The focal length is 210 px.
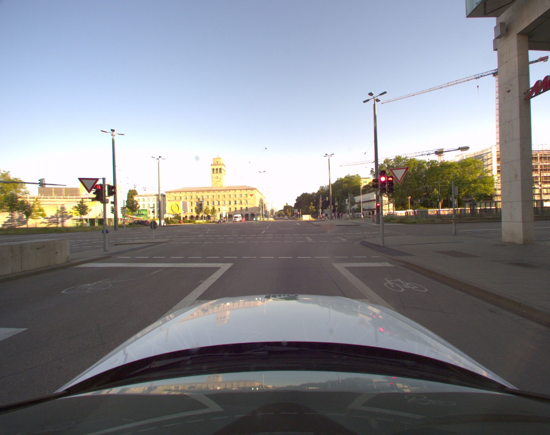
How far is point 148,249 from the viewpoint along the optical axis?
32.6ft

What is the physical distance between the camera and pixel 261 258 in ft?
24.9

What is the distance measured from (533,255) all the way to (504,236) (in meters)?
3.49

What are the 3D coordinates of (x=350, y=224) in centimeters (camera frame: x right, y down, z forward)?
(825, 97, 2386)

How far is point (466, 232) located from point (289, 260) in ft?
50.4

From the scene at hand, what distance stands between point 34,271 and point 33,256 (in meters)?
0.51

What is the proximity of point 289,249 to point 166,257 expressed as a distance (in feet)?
16.5

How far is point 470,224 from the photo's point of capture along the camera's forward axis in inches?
808

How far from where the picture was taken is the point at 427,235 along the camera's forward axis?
14.0 meters

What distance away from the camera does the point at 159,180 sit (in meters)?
43.3

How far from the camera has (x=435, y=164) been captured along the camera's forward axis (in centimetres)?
6978

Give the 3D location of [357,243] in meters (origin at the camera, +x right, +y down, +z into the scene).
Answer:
(4.20, 1.44, 10.95)

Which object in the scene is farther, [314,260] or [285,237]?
[285,237]

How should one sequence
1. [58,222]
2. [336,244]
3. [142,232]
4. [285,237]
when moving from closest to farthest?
[336,244], [285,237], [142,232], [58,222]

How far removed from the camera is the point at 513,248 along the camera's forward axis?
8153 mm

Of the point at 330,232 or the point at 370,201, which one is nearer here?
the point at 330,232

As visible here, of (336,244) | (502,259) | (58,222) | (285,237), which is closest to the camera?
(502,259)

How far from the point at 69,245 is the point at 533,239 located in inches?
758

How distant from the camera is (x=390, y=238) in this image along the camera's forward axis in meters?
12.7

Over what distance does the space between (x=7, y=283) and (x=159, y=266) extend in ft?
10.3

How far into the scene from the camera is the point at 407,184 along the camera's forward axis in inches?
2856

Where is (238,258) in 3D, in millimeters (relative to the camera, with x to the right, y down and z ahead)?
(-1476, 1528, 7482)

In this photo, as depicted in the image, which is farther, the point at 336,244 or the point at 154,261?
the point at 336,244
